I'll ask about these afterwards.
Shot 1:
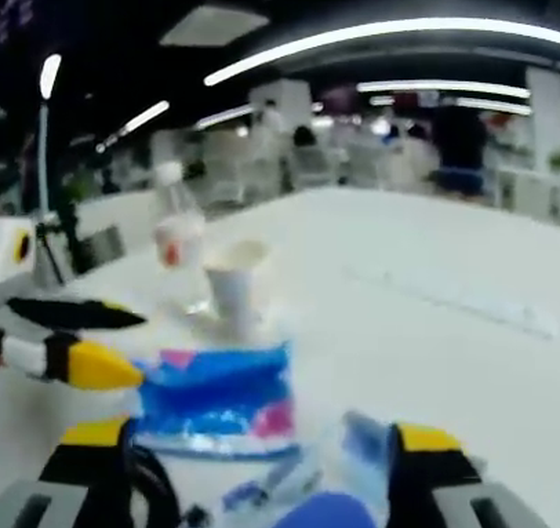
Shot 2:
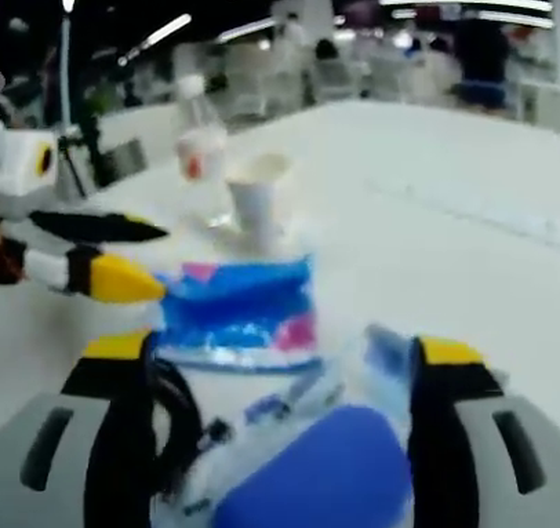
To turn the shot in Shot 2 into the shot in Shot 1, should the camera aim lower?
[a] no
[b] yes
a
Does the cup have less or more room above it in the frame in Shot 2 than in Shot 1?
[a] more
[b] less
b
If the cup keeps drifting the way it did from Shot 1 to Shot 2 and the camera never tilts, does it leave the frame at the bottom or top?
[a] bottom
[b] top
b
